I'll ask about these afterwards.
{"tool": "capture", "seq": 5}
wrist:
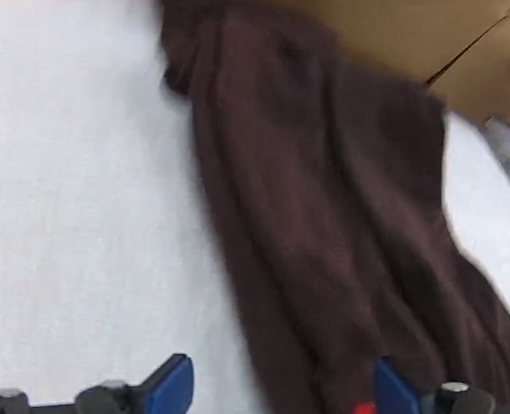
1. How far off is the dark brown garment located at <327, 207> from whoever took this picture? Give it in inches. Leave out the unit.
11
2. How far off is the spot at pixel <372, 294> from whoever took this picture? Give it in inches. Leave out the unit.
10
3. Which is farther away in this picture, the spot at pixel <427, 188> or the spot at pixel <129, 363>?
spot at pixel <427, 188>
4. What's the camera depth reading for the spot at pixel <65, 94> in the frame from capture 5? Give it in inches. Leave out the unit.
10
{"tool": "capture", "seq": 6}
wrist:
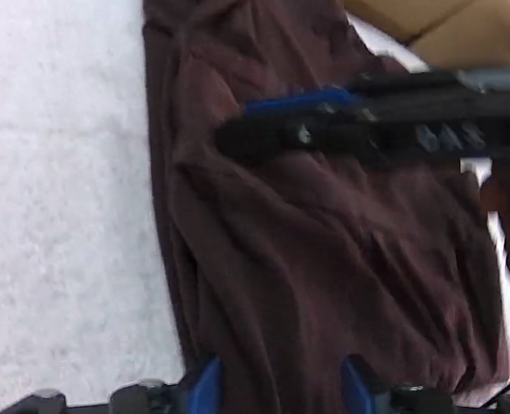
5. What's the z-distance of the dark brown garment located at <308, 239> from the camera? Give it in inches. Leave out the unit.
8
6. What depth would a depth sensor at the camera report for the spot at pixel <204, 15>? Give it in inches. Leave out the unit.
10
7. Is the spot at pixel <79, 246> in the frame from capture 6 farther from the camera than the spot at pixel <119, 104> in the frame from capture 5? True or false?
false
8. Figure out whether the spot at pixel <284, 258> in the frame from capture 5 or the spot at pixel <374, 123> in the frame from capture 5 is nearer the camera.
spot at pixel <284, 258> in the frame from capture 5
